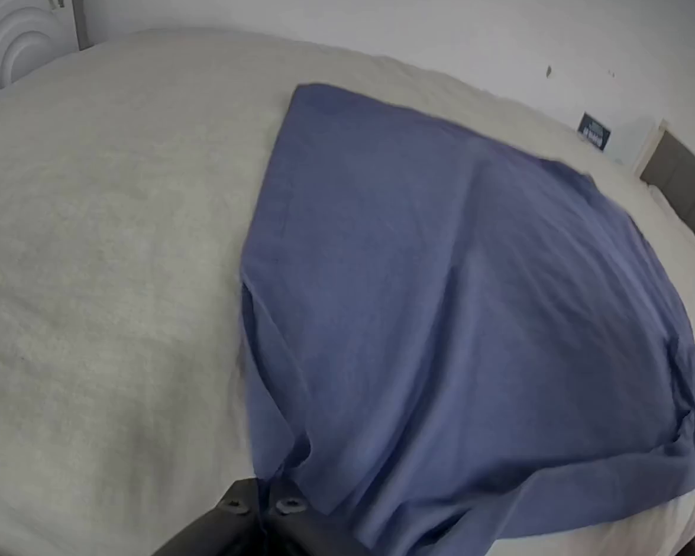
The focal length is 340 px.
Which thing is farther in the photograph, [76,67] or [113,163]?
[76,67]

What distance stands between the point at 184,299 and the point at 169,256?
0.106ft

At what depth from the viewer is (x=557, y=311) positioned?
0.814ft

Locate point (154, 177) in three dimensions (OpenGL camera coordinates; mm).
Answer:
(-132, 77, -208)

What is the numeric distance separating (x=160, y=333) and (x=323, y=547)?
0.377 feet

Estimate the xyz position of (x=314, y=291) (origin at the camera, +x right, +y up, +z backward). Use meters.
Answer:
(-0.019, -0.008, -0.190)

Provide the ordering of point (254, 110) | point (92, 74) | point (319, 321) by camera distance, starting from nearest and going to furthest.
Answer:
point (319, 321)
point (254, 110)
point (92, 74)

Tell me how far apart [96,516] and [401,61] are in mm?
1248

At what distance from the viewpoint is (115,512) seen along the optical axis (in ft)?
0.27

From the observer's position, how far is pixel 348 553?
6.2 cm

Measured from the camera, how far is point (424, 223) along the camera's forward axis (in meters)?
0.26

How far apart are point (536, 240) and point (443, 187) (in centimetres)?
10.5

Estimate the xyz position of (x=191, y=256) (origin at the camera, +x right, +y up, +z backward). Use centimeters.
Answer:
(-8.3, 1.4, -16.8)

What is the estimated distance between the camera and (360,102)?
38.3 centimetres

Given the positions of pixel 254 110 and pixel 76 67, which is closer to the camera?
pixel 254 110

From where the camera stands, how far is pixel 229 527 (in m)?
0.07

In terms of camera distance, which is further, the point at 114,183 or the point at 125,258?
the point at 114,183

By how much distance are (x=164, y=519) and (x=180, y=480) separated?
1.8cm

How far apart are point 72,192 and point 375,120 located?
306 millimetres

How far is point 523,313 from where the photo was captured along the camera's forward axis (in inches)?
9.31

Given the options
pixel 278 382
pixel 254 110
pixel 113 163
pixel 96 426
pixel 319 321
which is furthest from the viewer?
pixel 254 110

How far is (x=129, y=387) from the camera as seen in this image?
11.3 cm

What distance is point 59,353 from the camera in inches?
4.30
